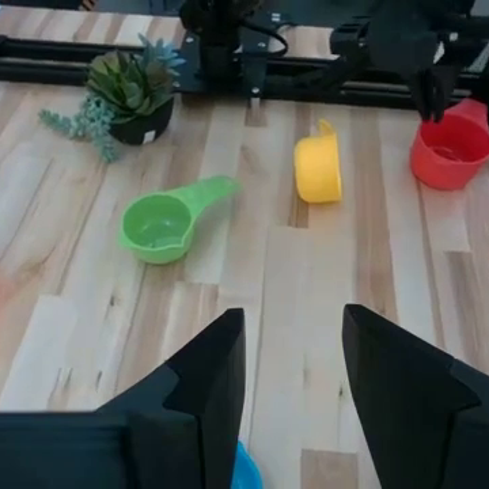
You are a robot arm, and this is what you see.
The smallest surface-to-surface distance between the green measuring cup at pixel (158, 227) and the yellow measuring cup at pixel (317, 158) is 6.5 cm.
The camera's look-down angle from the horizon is 56 deg.
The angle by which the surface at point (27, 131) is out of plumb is 90 deg.
